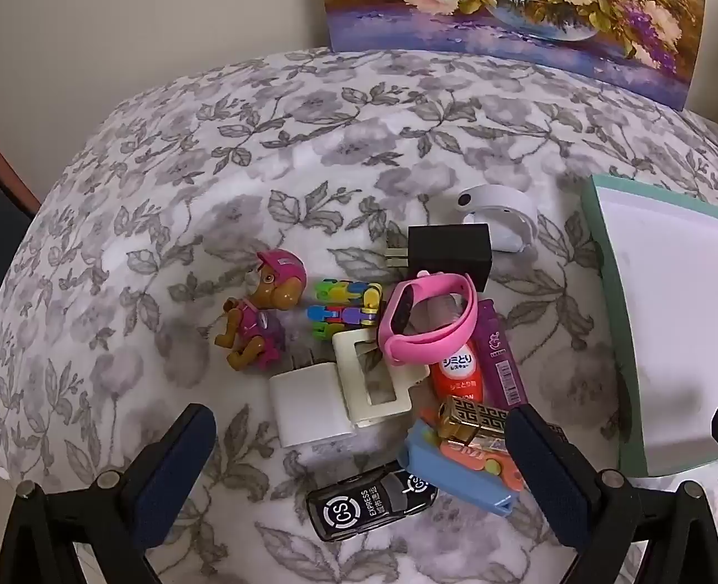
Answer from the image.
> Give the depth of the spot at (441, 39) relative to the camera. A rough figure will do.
~38 centimeters
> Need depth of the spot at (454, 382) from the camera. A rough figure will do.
~18 centimeters
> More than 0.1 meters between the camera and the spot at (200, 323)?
yes
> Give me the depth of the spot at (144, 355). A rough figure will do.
~23 centimeters
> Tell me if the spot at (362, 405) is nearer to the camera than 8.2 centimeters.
no
